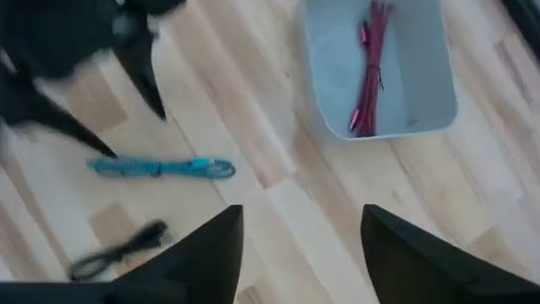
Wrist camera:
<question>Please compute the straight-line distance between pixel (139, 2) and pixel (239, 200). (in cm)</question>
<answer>21.7</answer>
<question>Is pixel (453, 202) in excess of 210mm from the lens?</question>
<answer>yes</answer>
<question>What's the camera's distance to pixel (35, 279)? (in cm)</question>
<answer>33.2</answer>
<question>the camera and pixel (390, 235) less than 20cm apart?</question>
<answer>yes</answer>
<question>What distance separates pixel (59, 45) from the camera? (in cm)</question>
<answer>18.3</answer>
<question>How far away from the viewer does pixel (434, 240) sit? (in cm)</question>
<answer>7.7</answer>
